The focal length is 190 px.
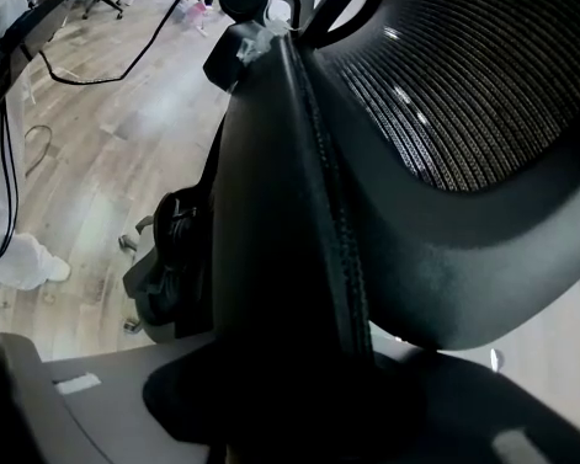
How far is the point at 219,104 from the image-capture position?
156.4 cm

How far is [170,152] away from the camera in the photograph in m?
1.03

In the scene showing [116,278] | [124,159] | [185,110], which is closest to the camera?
[116,278]

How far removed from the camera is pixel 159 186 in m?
0.92

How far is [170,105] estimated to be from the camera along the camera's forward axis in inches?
42.88

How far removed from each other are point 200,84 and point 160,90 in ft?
1.66

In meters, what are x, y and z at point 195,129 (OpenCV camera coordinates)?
(-0.728, -0.802, 1.242)

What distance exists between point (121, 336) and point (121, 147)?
3.228 feet

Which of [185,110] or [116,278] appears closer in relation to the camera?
[116,278]

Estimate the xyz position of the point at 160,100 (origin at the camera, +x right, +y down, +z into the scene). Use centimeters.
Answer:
(-93.6, -98.1, 102.3)

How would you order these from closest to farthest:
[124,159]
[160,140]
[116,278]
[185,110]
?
[116,278] < [124,159] < [160,140] < [185,110]

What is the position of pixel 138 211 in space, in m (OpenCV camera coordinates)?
(-0.781, -0.113, 0.791)

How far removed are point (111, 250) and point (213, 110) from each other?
1476 mm

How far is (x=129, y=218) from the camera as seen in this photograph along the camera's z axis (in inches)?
29.37

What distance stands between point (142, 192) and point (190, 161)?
429mm

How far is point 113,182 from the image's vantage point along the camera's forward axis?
70.8 centimetres

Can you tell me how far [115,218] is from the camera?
2.250 feet

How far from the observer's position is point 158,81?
102.5 centimetres

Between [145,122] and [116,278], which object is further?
[145,122]

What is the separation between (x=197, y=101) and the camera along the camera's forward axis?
52.23 inches

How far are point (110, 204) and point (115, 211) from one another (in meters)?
0.04

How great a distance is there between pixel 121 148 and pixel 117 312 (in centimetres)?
86.4
